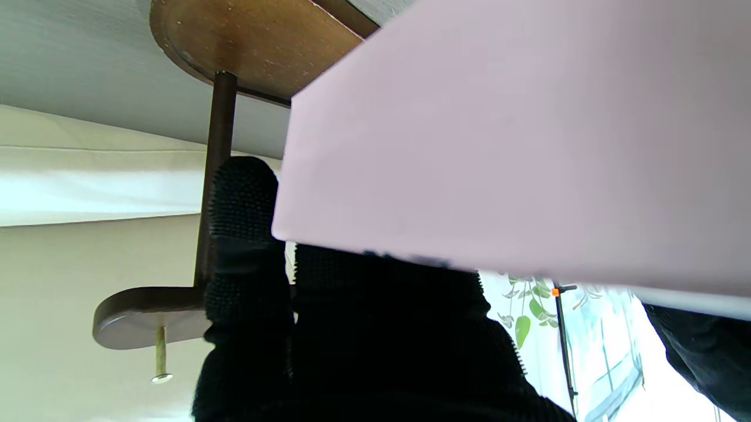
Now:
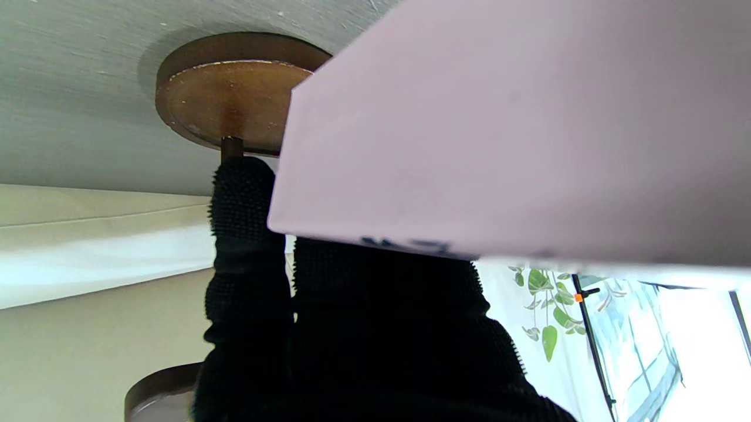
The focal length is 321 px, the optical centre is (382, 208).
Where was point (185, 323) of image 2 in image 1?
[162, 263]
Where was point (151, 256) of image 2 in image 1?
[135, 195]
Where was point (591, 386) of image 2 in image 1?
[556, 377]
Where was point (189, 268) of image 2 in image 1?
[172, 211]
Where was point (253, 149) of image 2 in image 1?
[247, 90]
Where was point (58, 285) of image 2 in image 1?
[37, 211]
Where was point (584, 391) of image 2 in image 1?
[549, 381]
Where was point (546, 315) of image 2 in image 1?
[522, 305]
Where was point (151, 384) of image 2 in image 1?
[121, 299]
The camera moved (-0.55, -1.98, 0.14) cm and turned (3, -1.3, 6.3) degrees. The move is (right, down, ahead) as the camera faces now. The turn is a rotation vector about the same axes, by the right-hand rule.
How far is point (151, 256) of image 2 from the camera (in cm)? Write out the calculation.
Match in image 1: (135, 195)
Lens distortion: small
Corrected for the turn = (135, 195) rotated by (-3, 1.3, -6.3) degrees = (147, 238)
Shift in y = 238 - 256 = -18 px
Pixels from centre = 238 - 208 = 30 px
Depth = (focal length * move down - pixels from centre * move ahead) / shift = (321 * (-1.98) - 30 * 0.14) / (-18) = (-635.58 - 4.2) / (-18) = -639.78 / (-18) = 35.5 cm
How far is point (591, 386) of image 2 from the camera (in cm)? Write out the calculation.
Match in image 1: (556, 377)
Lens distortion: small
Corrected for the turn = (556, 377) rotated by (-3, 1.3, -6.3) degrees = (590, 380)
Shift in y = 380 - 386 = -6 px, too small to triangulate
Depth by eye: about 93.1 cm
